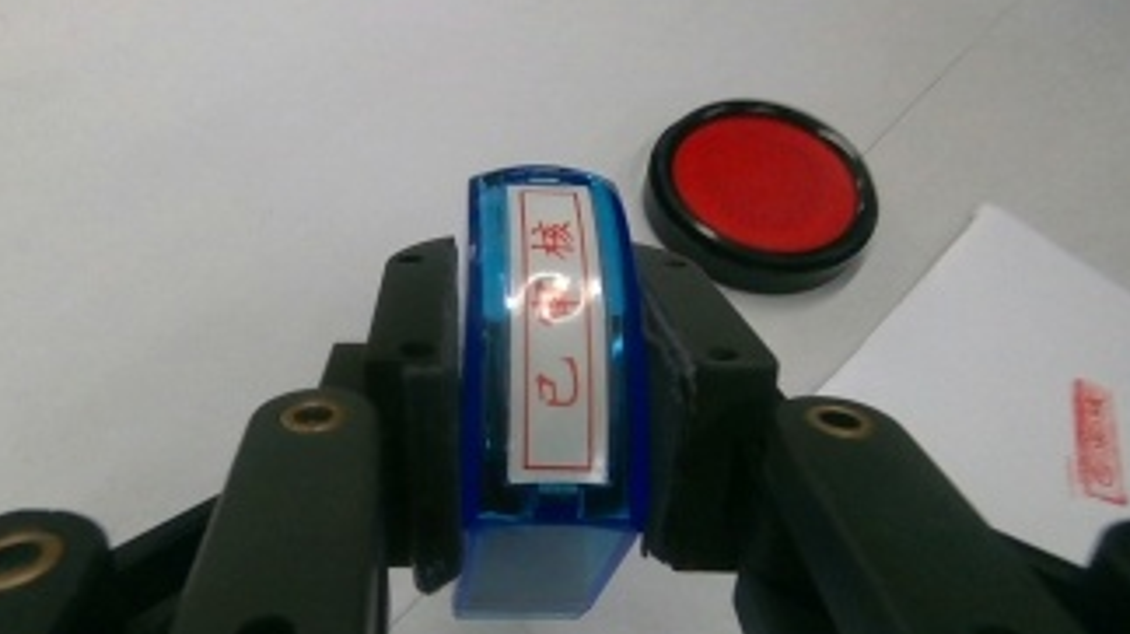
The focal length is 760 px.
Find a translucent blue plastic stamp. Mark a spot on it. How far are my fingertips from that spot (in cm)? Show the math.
Where the fingertips would meet: pixel (515, 345), depth: about 10.8 cm
Translucent blue plastic stamp: pixel (551, 338), depth: about 9.8 cm
Forward = object depth - fingertip depth = 9.8 - 10.8 = -1.0 cm
Right of the fingertips: about 0.4 cm
Down from the fingertips: about -0.1 cm
Total distance = sqrt(forward^2 + right^2 + down^2) = sqrt((-1.0)^2 + 0.4^2 + (-0.1)^2) = 1.1 cm
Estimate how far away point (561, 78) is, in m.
0.266
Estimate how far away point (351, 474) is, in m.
0.072
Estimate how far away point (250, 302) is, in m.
0.214
